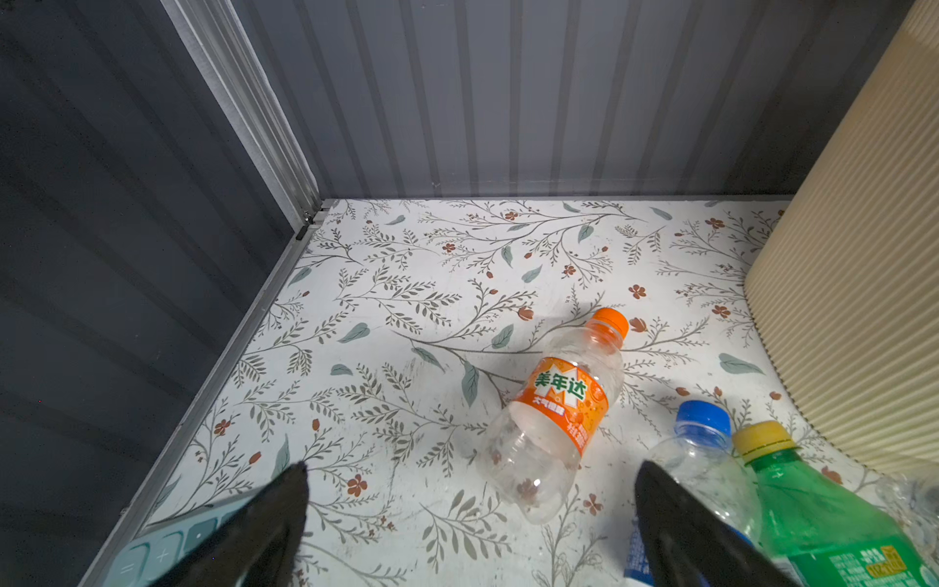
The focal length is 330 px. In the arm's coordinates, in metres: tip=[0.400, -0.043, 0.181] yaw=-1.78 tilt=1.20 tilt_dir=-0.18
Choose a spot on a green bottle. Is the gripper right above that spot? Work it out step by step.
Green bottle: at (829, 539)
Spot straight below the gripper: (490, 557)
Gap right in the picture ≈ 0.174 m
Gap up in the picture ≈ -0.002 m
Picture right, in the arm's axes = (cos(yaw), sin(yaw)) = (cos(-1.78), sin(-1.78)) = (-0.208, -0.978)
Picture up, in the arm's axes = (-sin(yaw), cos(yaw)) = (0.978, -0.208)
Move = gap right × picture right + gap up × picture up = 0.174 × (-0.208, -0.978) + (-0.002) × (0.978, -0.208) = (-0.038, -0.170) m
Target = tip + move = (0.400, -0.043) + (-0.038, -0.170) = (0.362, -0.213) m
Distance to move = √((-0.038)² + (-0.170)²) = 0.174 m
Lined up (within 0.02 m)? 0.174 ≥ 0.02, so no
